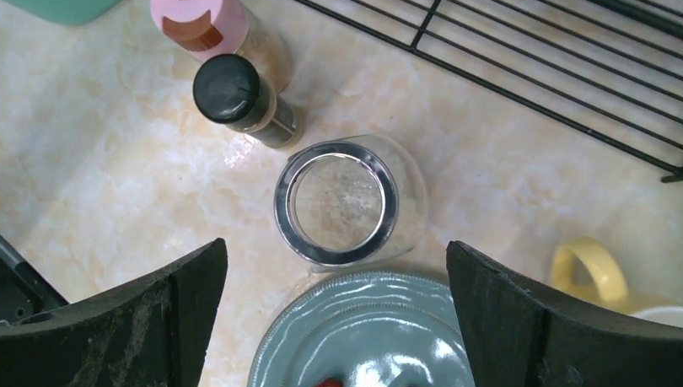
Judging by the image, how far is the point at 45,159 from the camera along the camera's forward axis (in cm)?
35.0

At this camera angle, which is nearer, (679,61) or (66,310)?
(66,310)

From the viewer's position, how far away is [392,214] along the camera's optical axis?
189 mm

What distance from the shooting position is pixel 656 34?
0.27 m

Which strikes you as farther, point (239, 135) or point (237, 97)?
point (239, 135)

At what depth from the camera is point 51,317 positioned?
0.07 metres

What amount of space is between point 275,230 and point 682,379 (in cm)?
28.0

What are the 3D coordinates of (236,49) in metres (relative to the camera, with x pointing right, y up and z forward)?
(-0.068, 0.093, 0.237)

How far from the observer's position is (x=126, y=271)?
0.33m

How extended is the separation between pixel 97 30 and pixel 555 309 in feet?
1.39

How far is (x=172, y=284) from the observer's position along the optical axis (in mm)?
101

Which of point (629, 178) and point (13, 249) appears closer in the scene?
point (629, 178)

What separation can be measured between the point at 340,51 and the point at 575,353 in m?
0.28

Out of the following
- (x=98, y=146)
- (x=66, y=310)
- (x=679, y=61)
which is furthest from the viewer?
(x=98, y=146)

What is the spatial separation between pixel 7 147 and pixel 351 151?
371 millimetres

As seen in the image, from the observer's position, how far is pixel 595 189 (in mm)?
269

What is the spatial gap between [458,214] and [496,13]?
161 millimetres

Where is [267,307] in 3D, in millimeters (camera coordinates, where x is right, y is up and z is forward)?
(-62, -96, 308)

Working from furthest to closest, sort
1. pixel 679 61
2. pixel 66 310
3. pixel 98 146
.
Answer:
1. pixel 98 146
2. pixel 679 61
3. pixel 66 310

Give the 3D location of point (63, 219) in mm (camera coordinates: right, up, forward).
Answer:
(-263, -25, 344)

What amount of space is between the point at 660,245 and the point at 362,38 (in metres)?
0.28

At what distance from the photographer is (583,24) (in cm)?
27.4

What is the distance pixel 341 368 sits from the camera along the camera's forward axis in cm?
28.8
